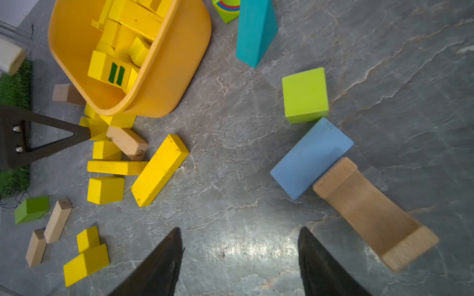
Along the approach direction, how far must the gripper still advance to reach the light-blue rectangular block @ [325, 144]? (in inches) 2.0
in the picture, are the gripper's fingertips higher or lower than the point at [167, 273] higher
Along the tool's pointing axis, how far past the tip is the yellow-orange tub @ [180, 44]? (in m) 0.120
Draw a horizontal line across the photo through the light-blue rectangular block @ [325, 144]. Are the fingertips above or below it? below
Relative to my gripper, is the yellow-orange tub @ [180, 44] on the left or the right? left
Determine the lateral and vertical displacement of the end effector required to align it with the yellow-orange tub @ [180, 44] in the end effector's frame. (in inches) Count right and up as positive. -2.3, +3.8
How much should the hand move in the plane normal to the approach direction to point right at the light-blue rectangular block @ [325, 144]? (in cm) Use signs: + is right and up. +6.5, +3.1
